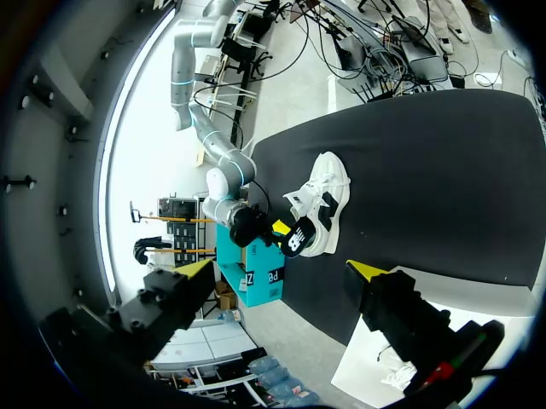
Say which is nearer to the lens: the shoe located at 322,198 or pixel 222,342.
the shoe located at 322,198
Say which is nearer to the lens: pixel 142,97 or pixel 295,266.
pixel 295,266
Say which is nearer to the lens: pixel 258,56 or pixel 142,147.
pixel 142,147
